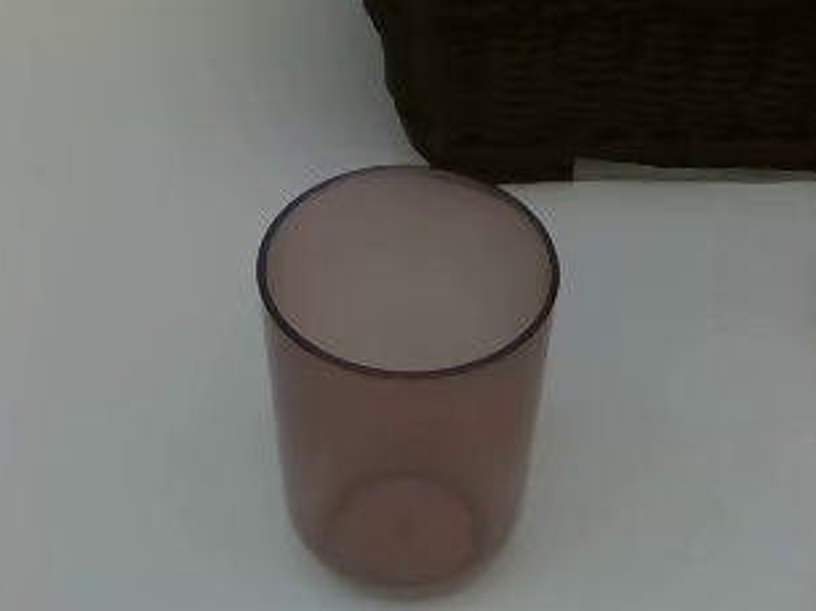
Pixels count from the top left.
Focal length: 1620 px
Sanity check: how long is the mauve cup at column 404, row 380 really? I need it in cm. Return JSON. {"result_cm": 11.0}
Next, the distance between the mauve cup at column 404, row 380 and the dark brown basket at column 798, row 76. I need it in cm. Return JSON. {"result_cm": 21.5}
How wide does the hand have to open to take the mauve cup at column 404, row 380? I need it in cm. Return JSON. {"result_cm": 6.6}
